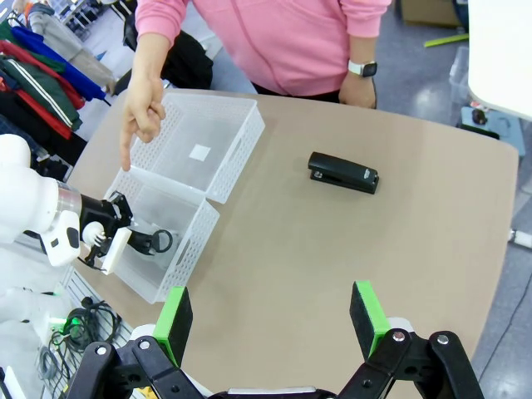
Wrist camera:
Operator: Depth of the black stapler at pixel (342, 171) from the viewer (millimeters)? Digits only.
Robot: 467
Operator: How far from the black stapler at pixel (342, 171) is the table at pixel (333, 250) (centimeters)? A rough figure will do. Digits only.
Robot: 13
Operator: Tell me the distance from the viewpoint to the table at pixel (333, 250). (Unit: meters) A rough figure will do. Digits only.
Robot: 0.47
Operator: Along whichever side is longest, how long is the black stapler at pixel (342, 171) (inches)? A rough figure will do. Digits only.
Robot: 5
